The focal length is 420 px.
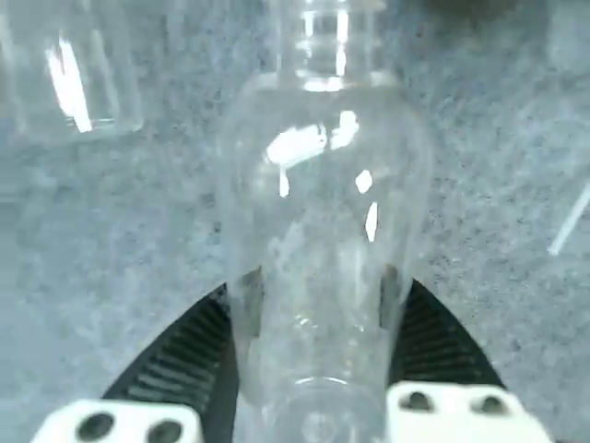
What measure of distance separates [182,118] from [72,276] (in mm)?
90

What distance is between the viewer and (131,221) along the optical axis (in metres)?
0.175

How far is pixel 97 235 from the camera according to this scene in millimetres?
178

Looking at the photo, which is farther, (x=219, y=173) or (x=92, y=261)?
(x=92, y=261)

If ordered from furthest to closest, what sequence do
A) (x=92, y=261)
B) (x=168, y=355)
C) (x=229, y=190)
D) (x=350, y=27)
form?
(x=92, y=261) > (x=229, y=190) > (x=350, y=27) > (x=168, y=355)

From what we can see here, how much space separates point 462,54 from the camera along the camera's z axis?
144 millimetres

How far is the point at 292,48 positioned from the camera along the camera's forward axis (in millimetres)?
141

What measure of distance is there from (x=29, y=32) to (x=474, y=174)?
0.171m

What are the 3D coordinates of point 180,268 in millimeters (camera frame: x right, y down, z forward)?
(-50, 20, 181)

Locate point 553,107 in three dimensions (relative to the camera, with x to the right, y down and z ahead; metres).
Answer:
(0.092, -0.040, 0.148)

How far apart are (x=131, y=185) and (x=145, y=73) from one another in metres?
0.044

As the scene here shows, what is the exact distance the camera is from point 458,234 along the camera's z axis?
0.167 meters

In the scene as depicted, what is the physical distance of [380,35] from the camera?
0.464ft

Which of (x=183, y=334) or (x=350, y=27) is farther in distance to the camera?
(x=350, y=27)

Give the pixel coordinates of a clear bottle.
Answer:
[323,166]

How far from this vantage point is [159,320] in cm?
19.2

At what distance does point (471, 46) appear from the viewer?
0.143 metres

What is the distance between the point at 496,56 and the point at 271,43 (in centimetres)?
7.7
